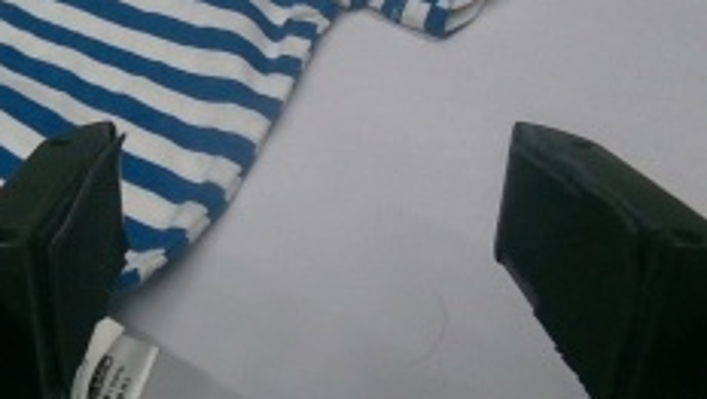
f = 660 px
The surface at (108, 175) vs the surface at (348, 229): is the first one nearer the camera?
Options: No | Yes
Yes
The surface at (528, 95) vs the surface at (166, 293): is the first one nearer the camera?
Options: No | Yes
No
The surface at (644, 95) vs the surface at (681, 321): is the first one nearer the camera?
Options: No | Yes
No
